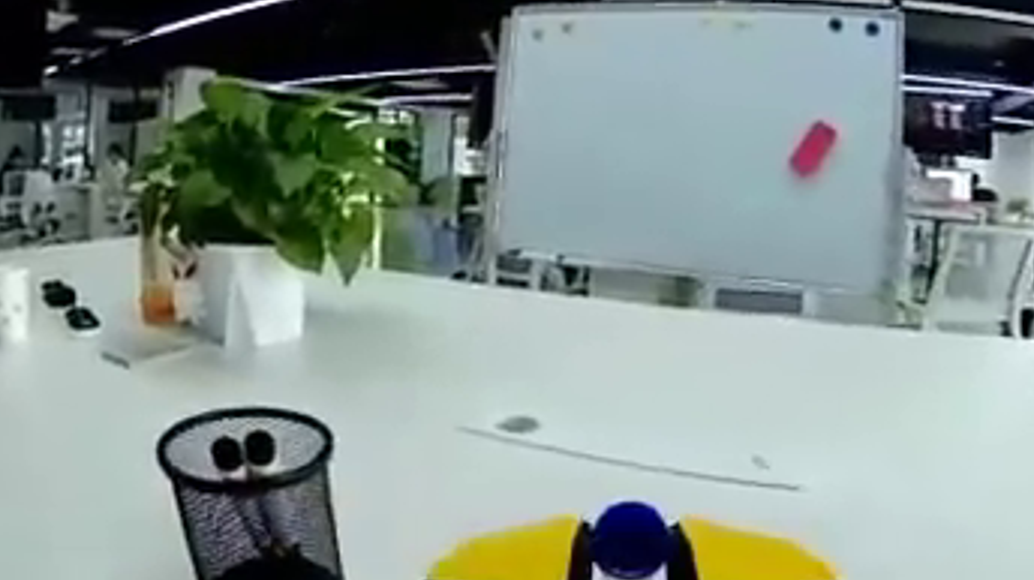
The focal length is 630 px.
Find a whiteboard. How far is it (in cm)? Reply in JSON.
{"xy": [692, 148], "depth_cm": 132.9}
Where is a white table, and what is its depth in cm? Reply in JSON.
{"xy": [1011, 554], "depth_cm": 31.9}
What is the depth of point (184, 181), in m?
0.582
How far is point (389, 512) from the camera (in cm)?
37.9
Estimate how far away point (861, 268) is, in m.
1.217
